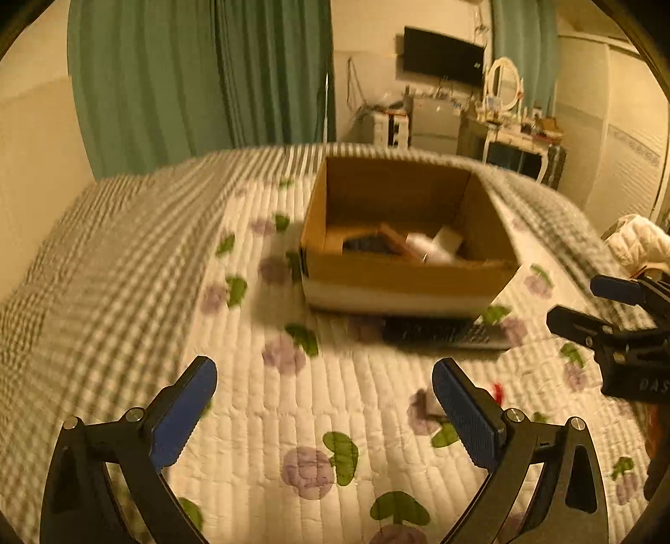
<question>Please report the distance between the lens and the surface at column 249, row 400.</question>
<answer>Approximately 205 millimeters</answer>
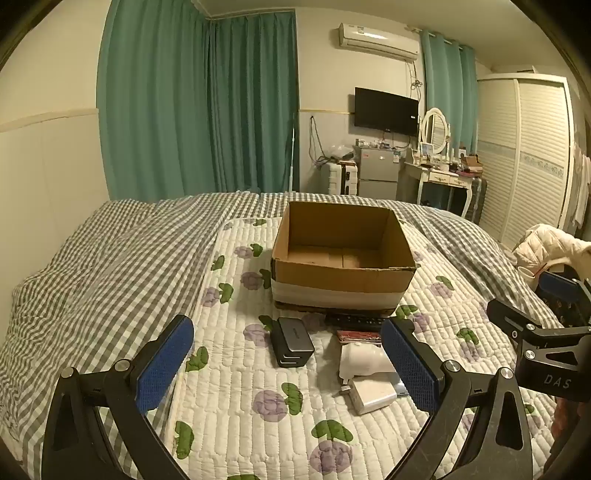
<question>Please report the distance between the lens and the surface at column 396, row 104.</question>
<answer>Approximately 1766 millimeters</answer>
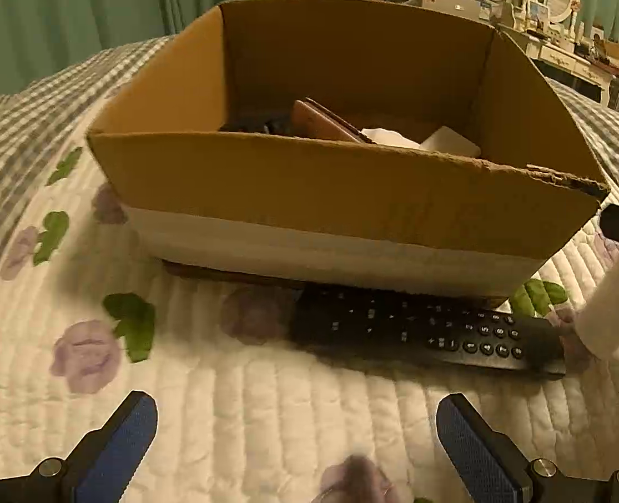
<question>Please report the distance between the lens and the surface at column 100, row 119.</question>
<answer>Approximately 114 millimeters</answer>
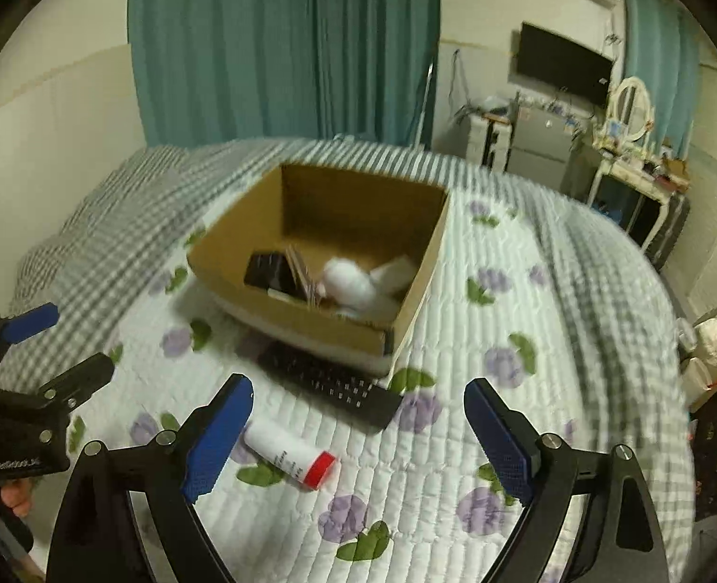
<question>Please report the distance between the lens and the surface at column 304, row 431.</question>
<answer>Approximately 241 millimeters</answer>
